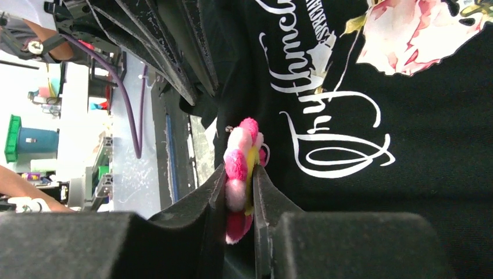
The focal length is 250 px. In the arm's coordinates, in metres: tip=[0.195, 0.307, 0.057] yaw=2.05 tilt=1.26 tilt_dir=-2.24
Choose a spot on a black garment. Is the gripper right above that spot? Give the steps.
Black garment: at (379, 143)
Spot straight below the gripper: (289, 172)
Offset right in the image: about 0.061 m
Offset up in the image: about 0.012 m
Image right, in the arm's axes = (cos(yaw), sin(yaw)) = (cos(2.05), sin(2.05)) = (-0.461, 0.887)
Image up, in the arm's axes = (-sin(yaw), cos(yaw)) = (-0.887, -0.461)
Move = offset right * image right + offset up * image up = 0.061 * (-0.461, 0.887) + 0.012 * (-0.887, -0.461) = (-0.039, 0.049) m
Target = tip + move = (0.195, 0.307) + (-0.039, 0.049) = (0.156, 0.356) m
Distance to move = sqrt((-0.039)^2 + 0.049^2) = 0.063 m
Lined up (within 0.02 m)? 0.063 >= 0.02, so no
